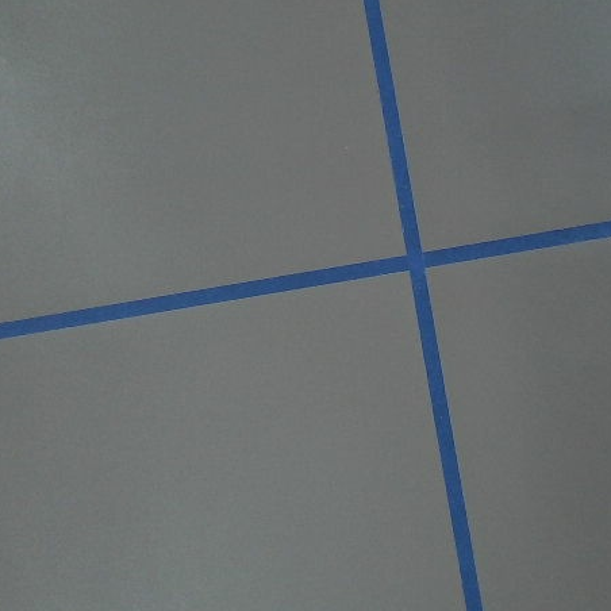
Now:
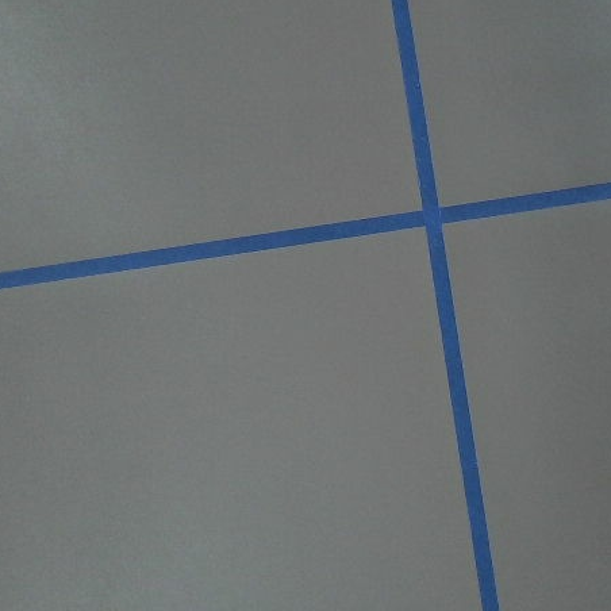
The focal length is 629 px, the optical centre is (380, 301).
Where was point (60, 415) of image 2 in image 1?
[58, 459]
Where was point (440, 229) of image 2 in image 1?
[423, 272]
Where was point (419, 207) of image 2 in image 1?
[403, 252]
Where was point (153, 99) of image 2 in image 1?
[147, 153]
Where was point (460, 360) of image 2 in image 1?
[445, 399]
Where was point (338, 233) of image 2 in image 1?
[325, 278]
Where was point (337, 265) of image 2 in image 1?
[324, 309]
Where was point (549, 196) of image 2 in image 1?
[528, 239]
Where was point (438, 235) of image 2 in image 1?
[422, 279]
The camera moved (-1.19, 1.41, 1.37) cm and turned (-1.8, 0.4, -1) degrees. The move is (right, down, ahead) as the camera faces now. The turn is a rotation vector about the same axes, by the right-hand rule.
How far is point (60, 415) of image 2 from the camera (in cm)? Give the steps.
In image 1: (58, 459)
Lens distortion: small
With the camera's turn undone = (58, 459) rotated by (1.8, -0.4, 1) degrees = (52, 433)
Shift in y = 433 - 415 = 18 px
Pixels from centre = 433 - 301 = 132 px
Depth = (focal length * move down - pixels from centre * move ahead) / shift = (629 * 1.41 - 132 * 1.37) / 18 = (886.89 - 180.84) / 18 = 706.05 / 18 = 39.2 cm
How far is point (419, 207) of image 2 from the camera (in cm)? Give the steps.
In image 1: (403, 252)
Lens distortion: small
With the camera's turn undone = (403, 252) rotated by (1.8, -0.4, 1) degrees = (400, 232)
Shift in y = 232 - 207 = 25 px
Pixels from centre = 232 - 301 = -69 px
Depth = (focal length * move down - pixels from centre * move ahead) / shift = (629 * 1.41 - (-69) * 1.37) / 25 = (886.89 - (-94.53)) / 25 = 981.42 / 25 = 39.3 cm
